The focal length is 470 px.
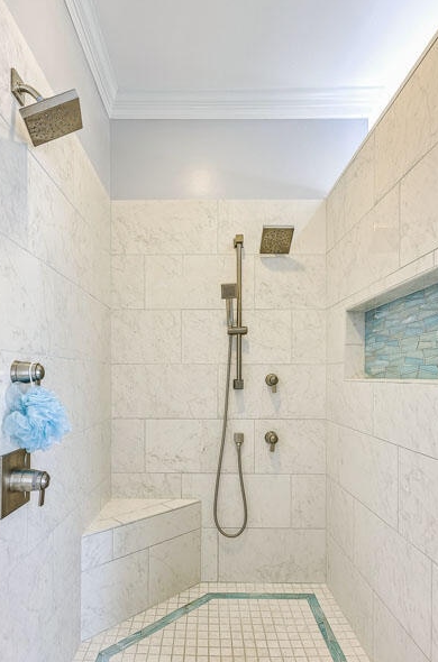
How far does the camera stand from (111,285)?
260 centimetres

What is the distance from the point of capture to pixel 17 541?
127 centimetres

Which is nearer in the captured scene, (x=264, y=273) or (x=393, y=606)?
(x=393, y=606)

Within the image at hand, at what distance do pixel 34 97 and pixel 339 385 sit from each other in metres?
1.78

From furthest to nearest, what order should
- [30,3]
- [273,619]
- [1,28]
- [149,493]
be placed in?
[149,493] > [273,619] > [30,3] > [1,28]

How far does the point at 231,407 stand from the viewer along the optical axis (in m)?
2.57

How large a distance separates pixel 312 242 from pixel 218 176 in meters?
0.65

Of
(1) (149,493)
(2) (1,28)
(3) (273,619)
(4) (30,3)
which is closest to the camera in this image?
(2) (1,28)

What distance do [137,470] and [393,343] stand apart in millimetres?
1504

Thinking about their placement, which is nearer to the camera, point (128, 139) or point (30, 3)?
point (30, 3)

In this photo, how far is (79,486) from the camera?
1909 mm

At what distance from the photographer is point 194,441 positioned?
2559 mm

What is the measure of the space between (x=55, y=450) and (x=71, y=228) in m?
0.89

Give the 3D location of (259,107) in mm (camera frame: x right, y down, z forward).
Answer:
(223, -1237, 2739)

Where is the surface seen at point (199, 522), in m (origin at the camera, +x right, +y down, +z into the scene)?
(-0.11, 1.06, 2.49)

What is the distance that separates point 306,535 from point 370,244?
5.24 feet

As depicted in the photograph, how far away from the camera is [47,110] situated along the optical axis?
4.47 feet

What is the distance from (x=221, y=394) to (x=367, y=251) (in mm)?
1071

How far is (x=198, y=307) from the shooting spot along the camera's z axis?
2.61 meters

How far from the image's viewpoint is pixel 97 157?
7.89 ft

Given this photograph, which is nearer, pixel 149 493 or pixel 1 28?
pixel 1 28

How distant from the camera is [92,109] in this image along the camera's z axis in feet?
7.69

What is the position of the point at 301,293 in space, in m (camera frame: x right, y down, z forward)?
(0.45, -0.20, 2.64)
